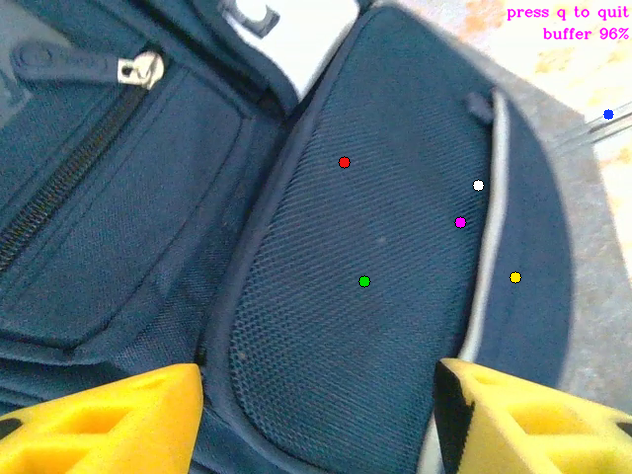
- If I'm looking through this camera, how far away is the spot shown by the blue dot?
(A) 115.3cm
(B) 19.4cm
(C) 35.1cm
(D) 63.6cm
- (D) 63.6cm
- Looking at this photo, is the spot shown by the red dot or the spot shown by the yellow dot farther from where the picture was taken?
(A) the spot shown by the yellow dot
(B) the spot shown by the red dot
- (A) the spot shown by the yellow dot
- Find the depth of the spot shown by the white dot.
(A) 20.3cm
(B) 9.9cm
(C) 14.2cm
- (A) 20.3cm
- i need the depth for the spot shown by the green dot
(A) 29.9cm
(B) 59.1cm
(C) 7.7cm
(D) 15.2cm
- (D) 15.2cm
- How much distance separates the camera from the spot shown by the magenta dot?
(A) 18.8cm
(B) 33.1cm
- (A) 18.8cm
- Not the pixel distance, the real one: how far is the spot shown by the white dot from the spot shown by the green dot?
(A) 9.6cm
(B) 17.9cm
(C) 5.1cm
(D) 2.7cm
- (A) 9.6cm
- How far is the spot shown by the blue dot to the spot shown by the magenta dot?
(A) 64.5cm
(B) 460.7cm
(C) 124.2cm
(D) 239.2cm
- (A) 64.5cm
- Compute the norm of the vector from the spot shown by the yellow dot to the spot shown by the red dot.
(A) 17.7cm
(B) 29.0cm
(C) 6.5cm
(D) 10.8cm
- (D) 10.8cm
